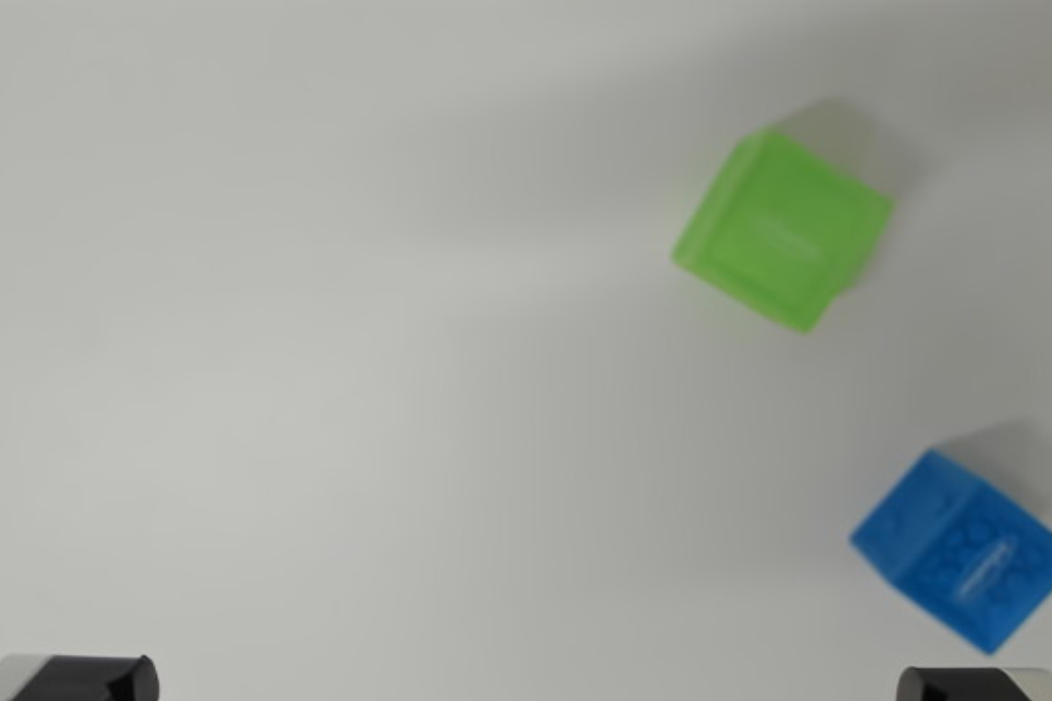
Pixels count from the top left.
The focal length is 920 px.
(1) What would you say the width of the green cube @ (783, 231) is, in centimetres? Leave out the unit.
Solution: 6.8
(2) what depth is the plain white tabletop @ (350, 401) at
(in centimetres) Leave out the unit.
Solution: 40.9
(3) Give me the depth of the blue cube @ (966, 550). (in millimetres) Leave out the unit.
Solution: 366
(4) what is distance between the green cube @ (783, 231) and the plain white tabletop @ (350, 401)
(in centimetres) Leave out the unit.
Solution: 19.6
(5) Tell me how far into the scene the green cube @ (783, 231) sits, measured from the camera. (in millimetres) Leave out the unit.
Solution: 341
